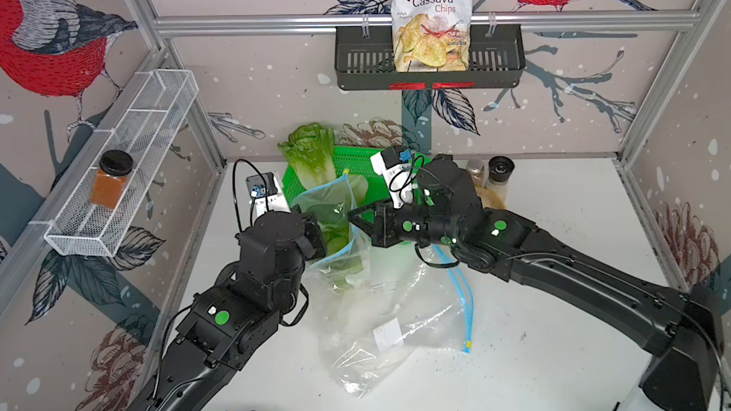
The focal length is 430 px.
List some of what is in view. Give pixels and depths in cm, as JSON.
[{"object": "black cap pepper grinder", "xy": [501, 167], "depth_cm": 105.4}]
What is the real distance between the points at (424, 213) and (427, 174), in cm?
5.2
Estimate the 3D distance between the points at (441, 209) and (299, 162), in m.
0.599
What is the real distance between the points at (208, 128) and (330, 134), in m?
0.368
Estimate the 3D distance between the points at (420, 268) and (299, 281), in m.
0.418
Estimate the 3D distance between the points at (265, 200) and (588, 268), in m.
0.407
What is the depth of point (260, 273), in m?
0.473
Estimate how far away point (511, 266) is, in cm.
52.9
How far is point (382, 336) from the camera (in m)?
0.824
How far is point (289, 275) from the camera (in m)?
0.506
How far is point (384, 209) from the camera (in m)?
0.608
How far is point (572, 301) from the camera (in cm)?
50.0
